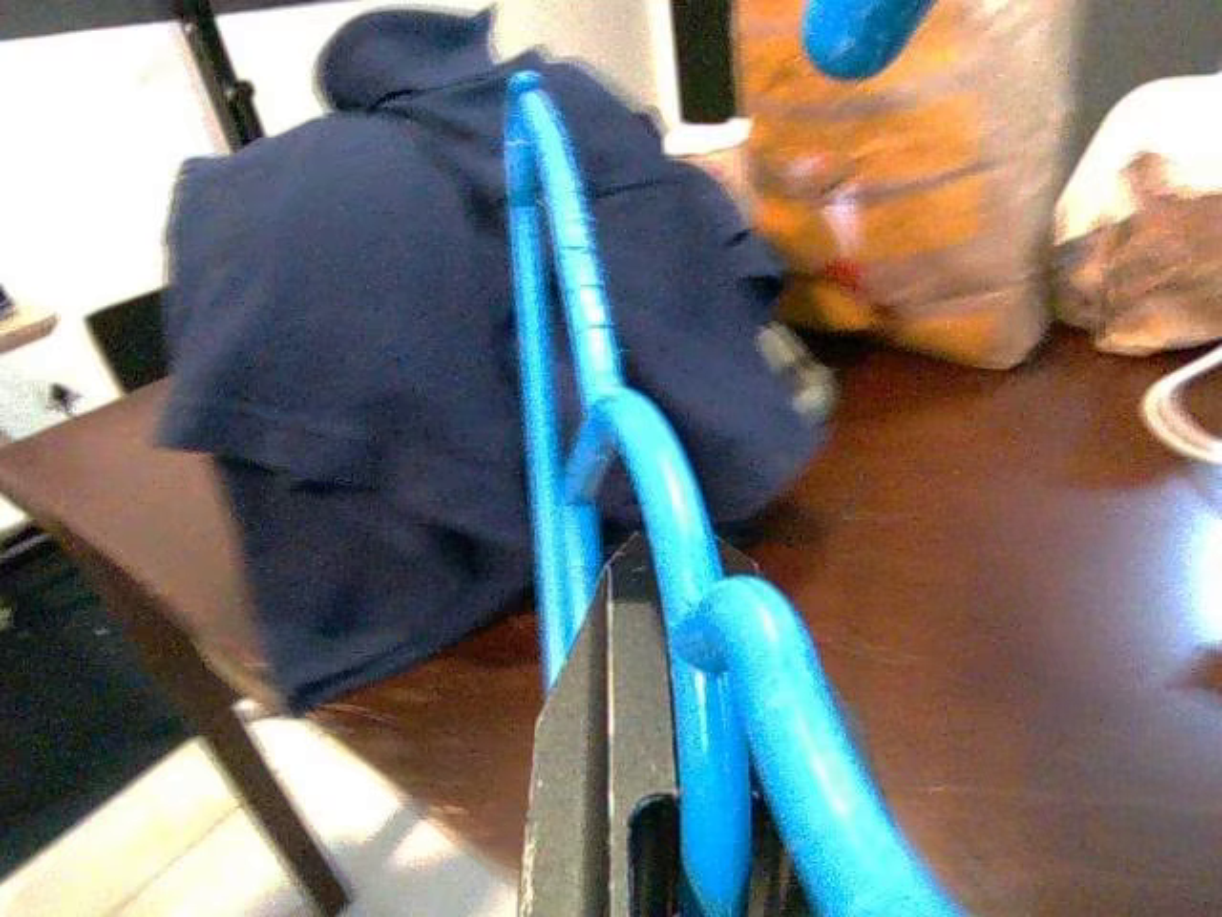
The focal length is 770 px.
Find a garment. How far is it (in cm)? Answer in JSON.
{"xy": [340, 300], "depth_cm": 30.8}
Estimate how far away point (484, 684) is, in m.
0.29
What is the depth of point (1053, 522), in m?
0.31
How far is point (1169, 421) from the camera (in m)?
0.35
